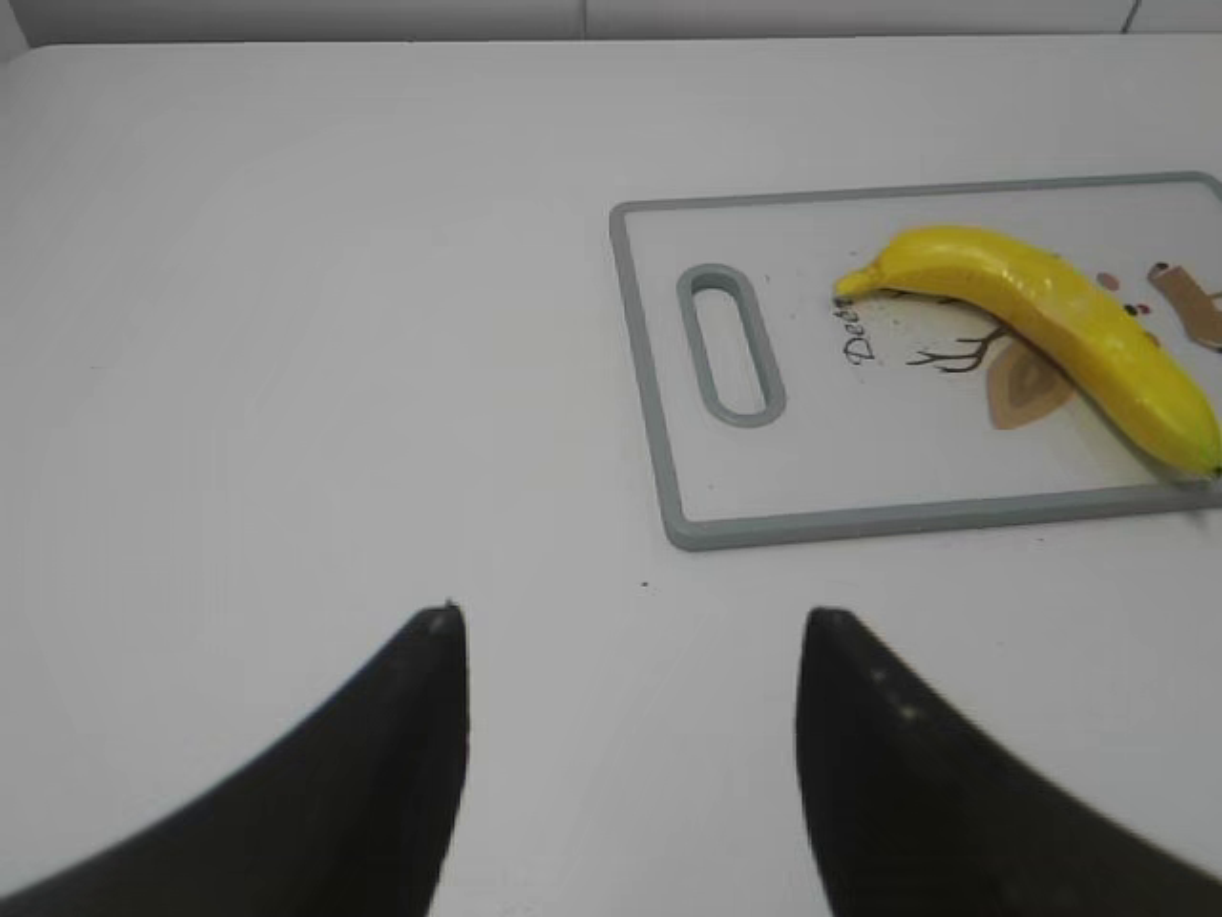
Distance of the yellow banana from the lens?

about 43.4 centimetres

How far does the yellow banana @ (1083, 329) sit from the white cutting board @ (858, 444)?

about 11.8 centimetres

